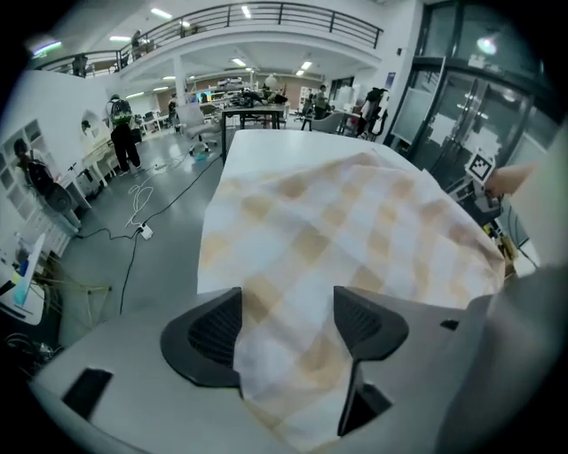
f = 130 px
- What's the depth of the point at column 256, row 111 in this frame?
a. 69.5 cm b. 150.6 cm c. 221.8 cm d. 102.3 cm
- d
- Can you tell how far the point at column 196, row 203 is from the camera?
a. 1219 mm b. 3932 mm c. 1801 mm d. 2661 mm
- a
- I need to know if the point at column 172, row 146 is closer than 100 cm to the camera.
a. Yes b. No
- b
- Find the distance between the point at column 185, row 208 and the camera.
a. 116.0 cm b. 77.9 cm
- a
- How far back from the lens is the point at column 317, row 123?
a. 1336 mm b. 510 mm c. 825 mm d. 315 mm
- a
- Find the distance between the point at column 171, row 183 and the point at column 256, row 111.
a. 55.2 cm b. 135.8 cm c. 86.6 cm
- b
